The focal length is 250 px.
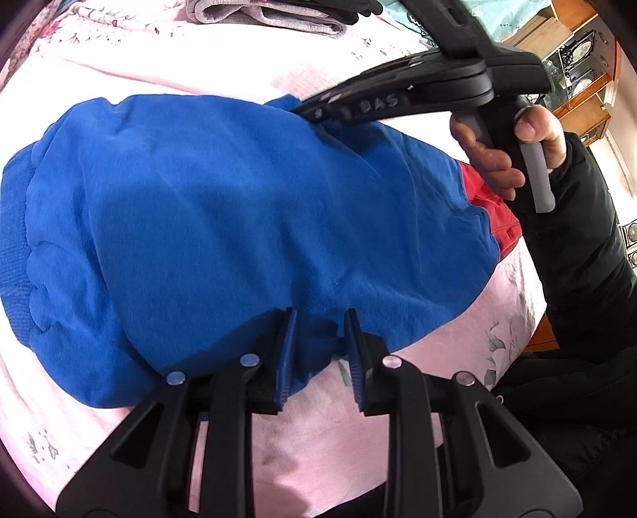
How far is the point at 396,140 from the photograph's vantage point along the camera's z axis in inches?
7.86

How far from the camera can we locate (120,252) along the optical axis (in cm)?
8.0

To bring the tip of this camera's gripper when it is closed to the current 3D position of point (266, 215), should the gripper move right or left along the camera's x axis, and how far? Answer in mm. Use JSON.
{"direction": "left", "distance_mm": 27}

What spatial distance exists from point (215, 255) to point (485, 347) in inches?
9.17

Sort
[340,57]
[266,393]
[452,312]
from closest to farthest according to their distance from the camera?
[266,393]
[452,312]
[340,57]

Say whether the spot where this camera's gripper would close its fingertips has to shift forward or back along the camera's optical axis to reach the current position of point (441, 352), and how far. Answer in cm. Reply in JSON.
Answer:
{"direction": "forward", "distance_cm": 2.8}

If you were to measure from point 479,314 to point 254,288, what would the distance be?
0.674 feet

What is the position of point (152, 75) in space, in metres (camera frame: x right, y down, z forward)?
(-0.151, -0.162, 0.138)

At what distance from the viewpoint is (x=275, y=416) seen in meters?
0.102

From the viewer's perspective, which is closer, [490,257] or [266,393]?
[266,393]

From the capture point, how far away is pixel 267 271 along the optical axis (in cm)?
11.7

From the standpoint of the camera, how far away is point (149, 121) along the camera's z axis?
0.103 meters

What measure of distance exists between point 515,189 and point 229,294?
0.202 metres

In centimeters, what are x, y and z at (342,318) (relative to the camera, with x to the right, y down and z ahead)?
(1.3, 3.4, 12.6)

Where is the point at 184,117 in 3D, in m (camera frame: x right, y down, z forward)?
(-0.081, -0.082, 0.115)

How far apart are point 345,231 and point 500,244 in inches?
9.76

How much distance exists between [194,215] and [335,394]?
0.117 meters

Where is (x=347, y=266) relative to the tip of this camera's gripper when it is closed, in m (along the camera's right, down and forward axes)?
(0.017, -0.027, 0.010)

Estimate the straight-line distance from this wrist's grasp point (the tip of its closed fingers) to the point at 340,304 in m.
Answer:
0.015

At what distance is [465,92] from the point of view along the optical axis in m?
0.075

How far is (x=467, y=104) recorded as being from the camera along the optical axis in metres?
0.080

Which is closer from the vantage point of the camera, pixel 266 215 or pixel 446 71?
pixel 446 71

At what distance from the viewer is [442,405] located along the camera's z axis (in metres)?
0.061

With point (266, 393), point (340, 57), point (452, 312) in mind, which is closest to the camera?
point (266, 393)

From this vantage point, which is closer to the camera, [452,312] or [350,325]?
[350,325]

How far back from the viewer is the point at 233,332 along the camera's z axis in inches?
3.97

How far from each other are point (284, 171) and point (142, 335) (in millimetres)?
115
